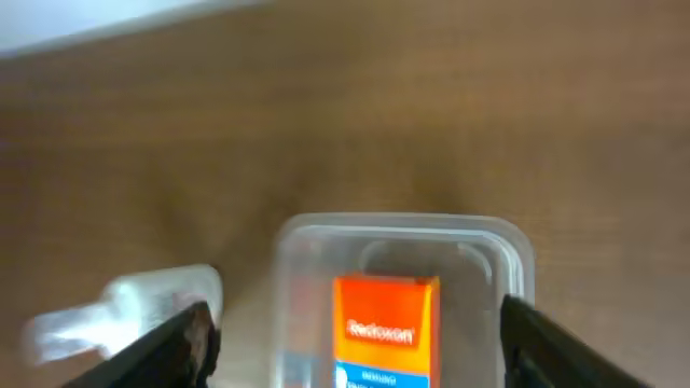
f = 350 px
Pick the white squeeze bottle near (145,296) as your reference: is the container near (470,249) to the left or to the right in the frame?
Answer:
Right.
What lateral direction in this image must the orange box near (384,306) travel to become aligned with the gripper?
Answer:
Left.
